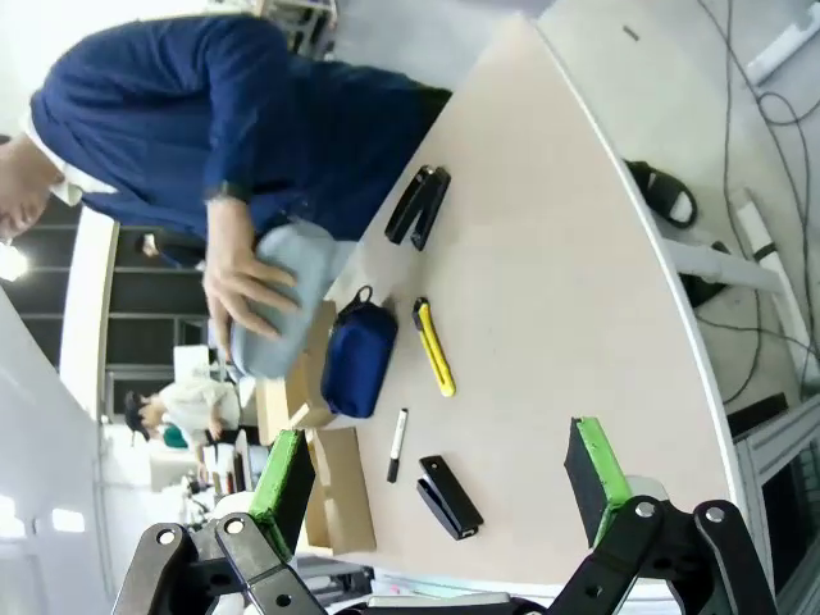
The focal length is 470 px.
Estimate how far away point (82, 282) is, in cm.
526.1
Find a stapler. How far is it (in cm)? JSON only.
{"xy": [450, 496], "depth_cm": 54.7}
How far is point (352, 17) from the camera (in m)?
2.983
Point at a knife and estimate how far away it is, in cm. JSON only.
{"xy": [433, 349], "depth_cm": 61.0}
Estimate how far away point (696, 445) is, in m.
0.294
